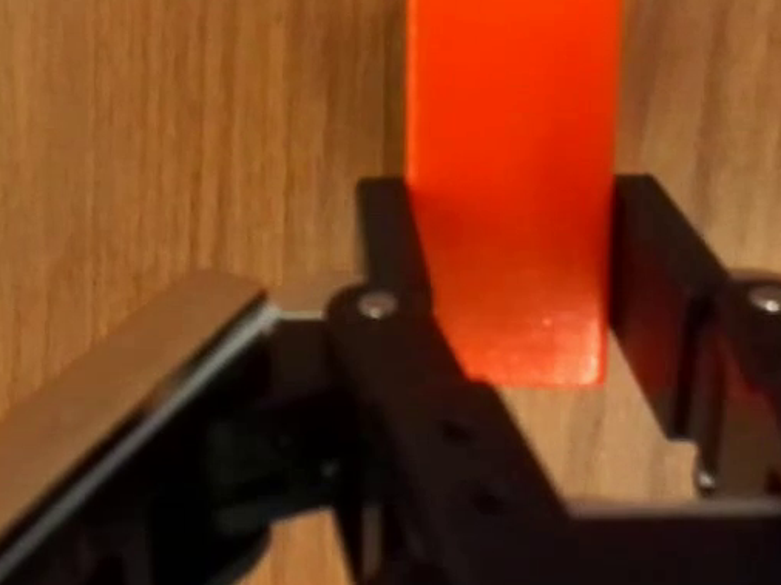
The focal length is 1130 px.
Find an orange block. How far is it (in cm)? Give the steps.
Position in the image: (513, 30)
Endpoints: (405, 174), (612, 179)
Apparent span = √((612 - 405)² + (179 - 174)²) = 207 px
Physical span ≈ 3.0 cm
Distance = focal length × physical span / apparent span = 1130 × 3.0 / 207 = 16.4 cm
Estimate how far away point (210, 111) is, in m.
0.242
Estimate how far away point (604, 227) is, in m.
0.165
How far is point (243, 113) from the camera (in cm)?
24.1
